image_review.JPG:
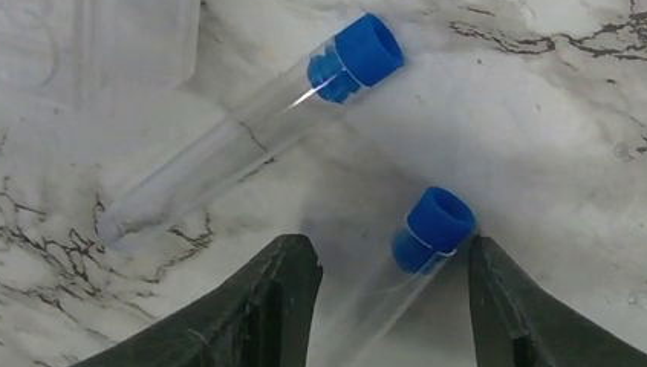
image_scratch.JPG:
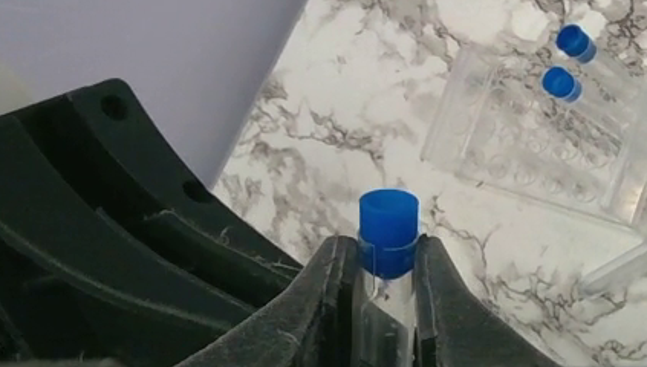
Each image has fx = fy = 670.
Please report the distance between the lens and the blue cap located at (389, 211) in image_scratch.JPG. ~137 mm
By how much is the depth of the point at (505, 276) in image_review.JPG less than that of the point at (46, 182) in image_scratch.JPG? 52 mm
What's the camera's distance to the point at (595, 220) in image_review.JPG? ~138 mm
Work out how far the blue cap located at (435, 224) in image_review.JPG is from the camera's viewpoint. ~142 mm
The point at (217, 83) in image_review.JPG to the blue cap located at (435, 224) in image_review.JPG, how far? ~57 mm
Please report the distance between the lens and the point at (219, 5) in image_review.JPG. ~144 mm
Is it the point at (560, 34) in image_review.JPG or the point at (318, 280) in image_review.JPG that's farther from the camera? The point at (318, 280) in image_review.JPG
